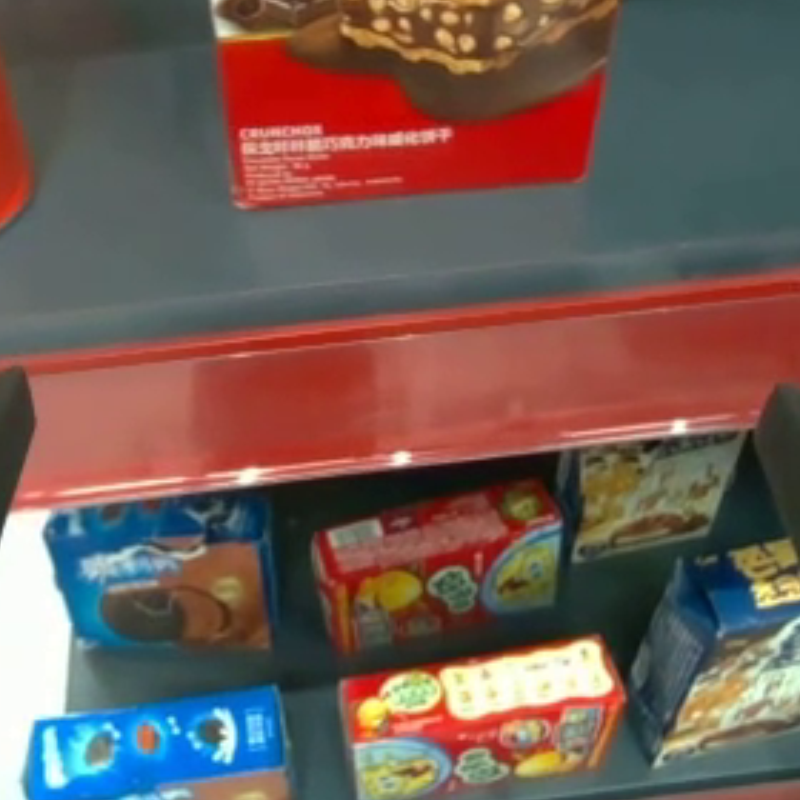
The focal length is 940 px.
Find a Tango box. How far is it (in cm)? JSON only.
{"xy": [412, 47], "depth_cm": 22.4}
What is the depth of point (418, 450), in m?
0.24
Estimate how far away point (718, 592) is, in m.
0.45
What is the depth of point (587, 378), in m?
0.24
